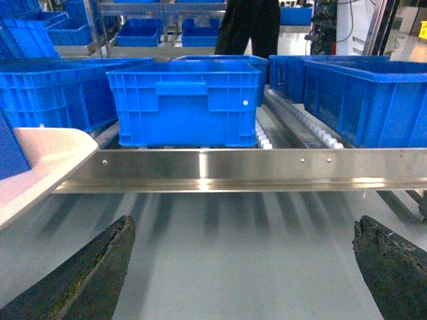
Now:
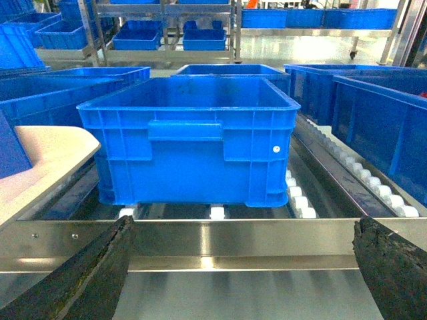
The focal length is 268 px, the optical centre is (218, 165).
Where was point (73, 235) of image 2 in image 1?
[103, 162]
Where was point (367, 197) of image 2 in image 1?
[313, 140]
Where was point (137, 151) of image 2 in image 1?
[148, 104]
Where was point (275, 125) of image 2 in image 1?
[243, 84]
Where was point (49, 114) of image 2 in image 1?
[79, 85]
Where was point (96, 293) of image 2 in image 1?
on the gripper
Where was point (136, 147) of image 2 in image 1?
[147, 101]
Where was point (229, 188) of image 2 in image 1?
[213, 132]
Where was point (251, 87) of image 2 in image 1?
[237, 70]
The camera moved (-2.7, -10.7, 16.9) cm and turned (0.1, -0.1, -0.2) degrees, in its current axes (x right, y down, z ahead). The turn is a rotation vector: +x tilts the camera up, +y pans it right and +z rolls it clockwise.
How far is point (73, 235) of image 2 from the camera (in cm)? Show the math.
In image 1: (103, 162)
Lens distortion: small
With the camera's turn undone = (103, 162) rotated by (-0.1, 0.1, 0.2) degrees = (104, 162)
Disparity in y = 162 - 235 = -73 px
Pixels from centre = 162 - 165 = -3 px
Depth = (focal length * move down - pixels from centre * move ahead) / disparity = (268 * (-10.7) - (-3) * 16.9) / (-73) = (-2867.6 - (-50.7)) / (-73) = -2816.9 / (-73) = 38.6 cm
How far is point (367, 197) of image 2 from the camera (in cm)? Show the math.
In image 1: (313, 140)
Lens distortion: small
With the camera's turn undone = (313, 140) rotated by (-0.1, 0.1, 0.2) degrees = (314, 141)
Disparity in y = 141 - 197 = -56 px
Pixels from centre = 141 - 165 = -24 px
Depth = (focal length * move down - pixels from centre * move ahead) / disparity = (268 * (-10.7) - (-24) * 16.9) / (-56) = (-2867.6 - (-405.6)) / (-56) = -2462 / (-56) = 44.0 cm
